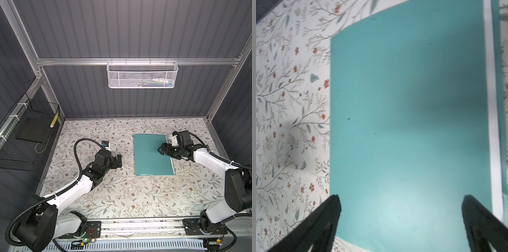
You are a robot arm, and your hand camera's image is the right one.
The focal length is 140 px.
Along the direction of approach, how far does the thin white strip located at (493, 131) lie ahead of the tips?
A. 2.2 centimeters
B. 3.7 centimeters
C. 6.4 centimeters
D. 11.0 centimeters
C
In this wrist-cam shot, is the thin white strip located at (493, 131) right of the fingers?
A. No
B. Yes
B
